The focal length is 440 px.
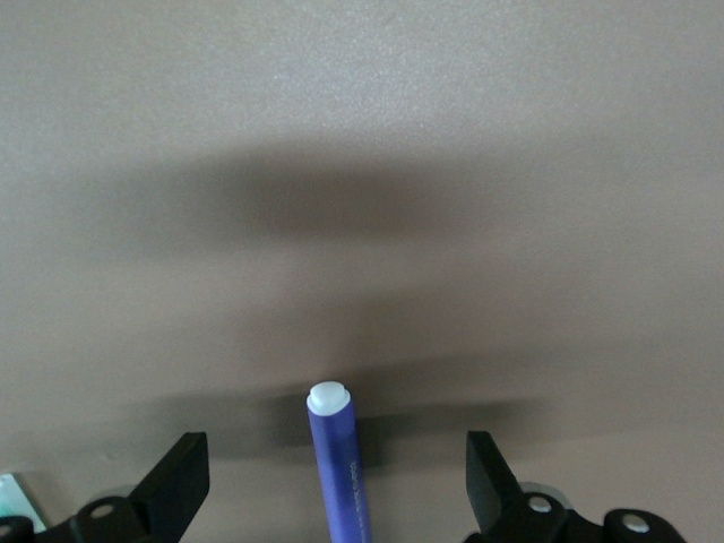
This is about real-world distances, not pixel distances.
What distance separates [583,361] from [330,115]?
4.64 inches

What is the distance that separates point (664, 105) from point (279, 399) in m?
0.153

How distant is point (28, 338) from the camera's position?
148mm

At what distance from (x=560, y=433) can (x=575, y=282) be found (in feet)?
0.196

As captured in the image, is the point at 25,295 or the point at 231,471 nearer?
the point at 25,295

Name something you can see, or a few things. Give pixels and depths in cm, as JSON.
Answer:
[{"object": "purple pen", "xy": [339, 464], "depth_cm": 15.3}]

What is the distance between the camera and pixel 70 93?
0.406 feet

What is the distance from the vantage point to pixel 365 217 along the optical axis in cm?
13.6

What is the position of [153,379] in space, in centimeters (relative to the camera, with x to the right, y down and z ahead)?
(-7.5, 3.6, 15.3)

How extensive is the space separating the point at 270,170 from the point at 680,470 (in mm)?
188

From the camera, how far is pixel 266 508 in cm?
17.2

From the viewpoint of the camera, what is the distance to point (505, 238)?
0.138 metres

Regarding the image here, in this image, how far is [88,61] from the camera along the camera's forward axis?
0.397 feet

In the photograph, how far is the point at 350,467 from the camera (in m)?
0.155

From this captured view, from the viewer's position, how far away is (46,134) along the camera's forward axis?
12.7cm

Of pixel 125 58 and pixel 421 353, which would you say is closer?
pixel 125 58

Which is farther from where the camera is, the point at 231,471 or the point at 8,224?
the point at 231,471

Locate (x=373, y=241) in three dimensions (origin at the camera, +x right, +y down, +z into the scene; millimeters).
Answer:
(3, -11, 138)
